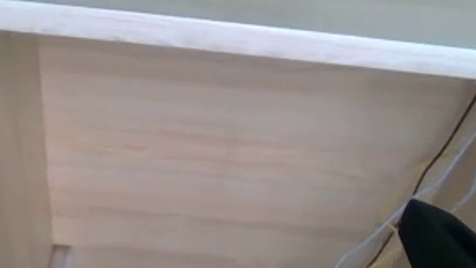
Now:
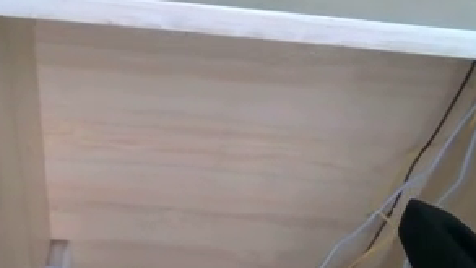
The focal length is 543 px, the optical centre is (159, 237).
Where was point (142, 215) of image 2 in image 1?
[146, 221]
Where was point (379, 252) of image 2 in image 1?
[386, 262]
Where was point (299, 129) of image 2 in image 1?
[308, 137]
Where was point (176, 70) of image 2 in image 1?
[183, 76]
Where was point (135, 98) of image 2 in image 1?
[141, 104]
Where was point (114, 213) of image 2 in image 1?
[118, 219]
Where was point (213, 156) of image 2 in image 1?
[219, 164]
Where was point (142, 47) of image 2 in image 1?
[148, 53]
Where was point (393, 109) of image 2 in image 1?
[405, 119]
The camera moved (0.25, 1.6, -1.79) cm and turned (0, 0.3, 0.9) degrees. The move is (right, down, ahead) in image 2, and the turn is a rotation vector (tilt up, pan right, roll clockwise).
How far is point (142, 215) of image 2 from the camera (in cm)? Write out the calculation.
Match in image 1: (146, 221)
Lens distortion: small
With the camera's turn undone = (146, 221) rotated by (0, -0.3, -0.9) degrees = (143, 221)
Shift in y = 221 − 215 = 6 px, too small to triangulate
Depth by eye ≈ 113.6 cm
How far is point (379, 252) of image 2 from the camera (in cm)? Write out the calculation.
Match in image 1: (386, 262)
Lens distortion: small
With the camera's turn undone = (386, 262) rotated by (0, -0.3, -0.9) degrees = (383, 258)
Shift in y = 258 − 252 = 6 px, too small to triangulate
Depth by eye ≈ 119.0 cm
